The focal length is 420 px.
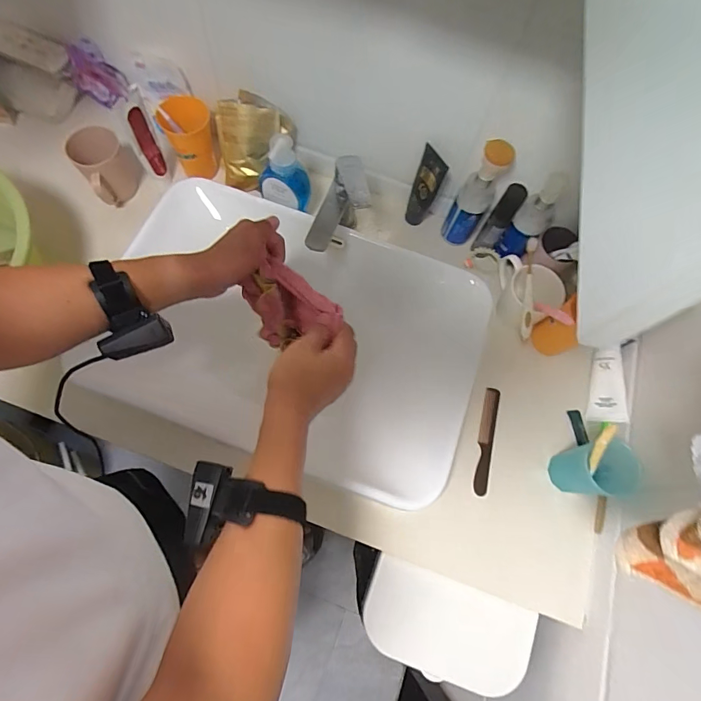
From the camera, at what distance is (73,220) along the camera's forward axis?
2.504 ft

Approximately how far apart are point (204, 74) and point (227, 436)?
0.593 meters

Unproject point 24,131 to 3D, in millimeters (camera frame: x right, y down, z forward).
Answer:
(-614, -413, 784)

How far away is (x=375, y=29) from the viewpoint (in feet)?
1.919

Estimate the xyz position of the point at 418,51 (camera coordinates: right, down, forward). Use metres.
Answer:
(0.100, -0.439, 0.610)

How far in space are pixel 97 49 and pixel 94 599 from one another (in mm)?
834

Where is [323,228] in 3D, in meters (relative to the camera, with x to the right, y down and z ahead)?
(-0.042, -0.187, 0.639)

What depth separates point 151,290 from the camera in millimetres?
446

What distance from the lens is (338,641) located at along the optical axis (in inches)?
48.13

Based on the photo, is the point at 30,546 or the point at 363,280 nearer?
the point at 30,546

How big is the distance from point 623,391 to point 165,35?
92.1 centimetres

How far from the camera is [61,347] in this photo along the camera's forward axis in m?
0.426

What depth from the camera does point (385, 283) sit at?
0.720m

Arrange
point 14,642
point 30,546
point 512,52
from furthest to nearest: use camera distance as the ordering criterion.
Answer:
point 512,52 > point 30,546 > point 14,642

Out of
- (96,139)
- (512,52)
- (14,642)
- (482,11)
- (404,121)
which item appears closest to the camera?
(14,642)

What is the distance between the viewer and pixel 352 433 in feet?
2.151

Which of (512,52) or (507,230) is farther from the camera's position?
(507,230)

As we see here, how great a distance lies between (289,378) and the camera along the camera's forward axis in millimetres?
407

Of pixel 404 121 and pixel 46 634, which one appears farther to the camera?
pixel 404 121

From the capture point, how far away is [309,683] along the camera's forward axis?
1187mm

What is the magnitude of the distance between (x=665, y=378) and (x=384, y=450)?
1.431ft

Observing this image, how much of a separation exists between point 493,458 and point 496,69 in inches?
22.67

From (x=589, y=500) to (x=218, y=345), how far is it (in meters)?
0.650
